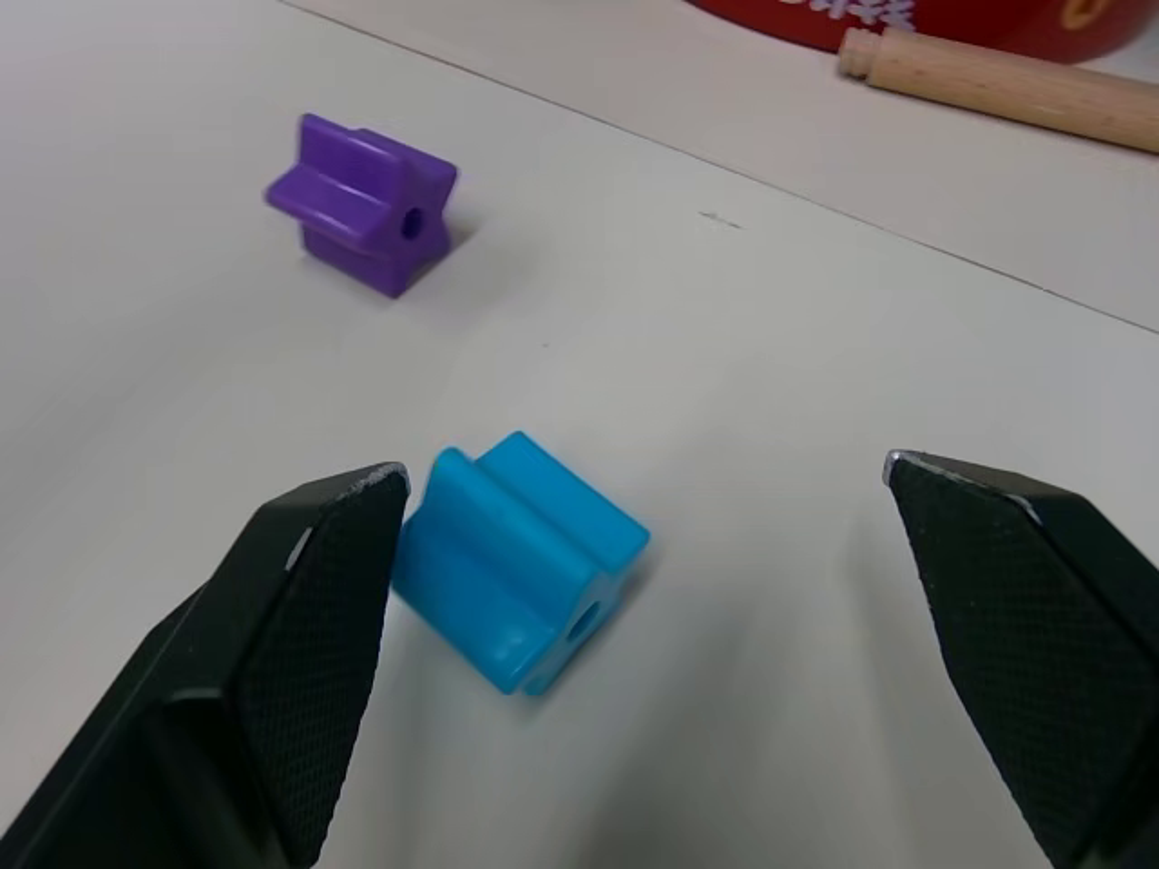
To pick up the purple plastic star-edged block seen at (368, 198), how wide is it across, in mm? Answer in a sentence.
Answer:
A grasp on the purple plastic star-edged block seen at (368, 198) requires a jaw opening of about 38 mm.
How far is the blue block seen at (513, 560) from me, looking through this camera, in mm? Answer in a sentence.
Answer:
From the viewpoint of this photo, the blue block seen at (513, 560) is 97 mm away.
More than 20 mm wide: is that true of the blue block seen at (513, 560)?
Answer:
yep
